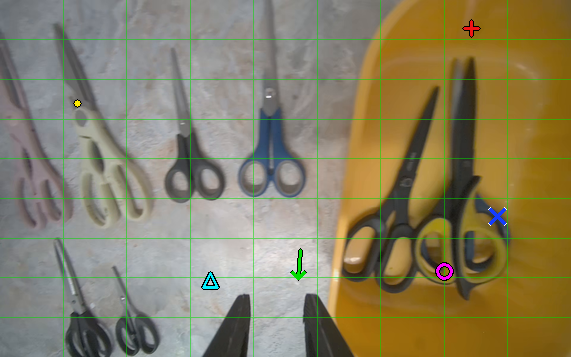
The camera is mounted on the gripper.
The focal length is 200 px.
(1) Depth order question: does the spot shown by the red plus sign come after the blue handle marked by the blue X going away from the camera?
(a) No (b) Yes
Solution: (a) No
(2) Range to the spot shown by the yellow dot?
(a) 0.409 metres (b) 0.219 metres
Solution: (b) 0.219 metres
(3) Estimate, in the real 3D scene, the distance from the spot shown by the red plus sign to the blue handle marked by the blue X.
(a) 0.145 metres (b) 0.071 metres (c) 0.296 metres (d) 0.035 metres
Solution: (a) 0.145 metres
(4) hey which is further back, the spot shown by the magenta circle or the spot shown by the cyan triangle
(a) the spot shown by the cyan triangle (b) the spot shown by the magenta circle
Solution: (a) the spot shown by the cyan triangle
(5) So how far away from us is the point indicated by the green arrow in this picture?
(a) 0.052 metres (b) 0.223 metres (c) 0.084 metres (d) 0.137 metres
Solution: (b) 0.223 metres
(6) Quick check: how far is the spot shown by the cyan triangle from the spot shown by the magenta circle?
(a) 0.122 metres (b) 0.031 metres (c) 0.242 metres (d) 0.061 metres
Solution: (c) 0.242 metres
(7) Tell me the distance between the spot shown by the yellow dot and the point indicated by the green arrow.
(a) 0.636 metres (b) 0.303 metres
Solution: (b) 0.303 metres
